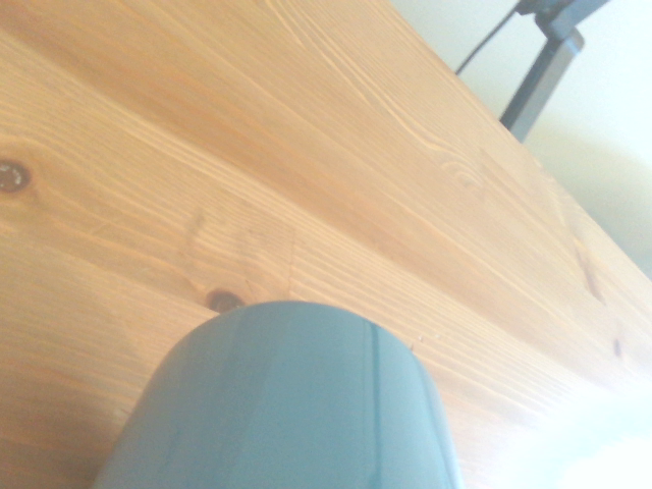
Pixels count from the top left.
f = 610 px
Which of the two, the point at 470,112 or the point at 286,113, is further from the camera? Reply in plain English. It would be the point at 470,112.
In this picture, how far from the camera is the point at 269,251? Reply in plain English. It's about 237 mm away.
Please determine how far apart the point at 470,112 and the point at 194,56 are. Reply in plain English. About 241 mm, straight-line.
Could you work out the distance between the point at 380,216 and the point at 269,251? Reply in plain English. Somewhere around 83 mm.
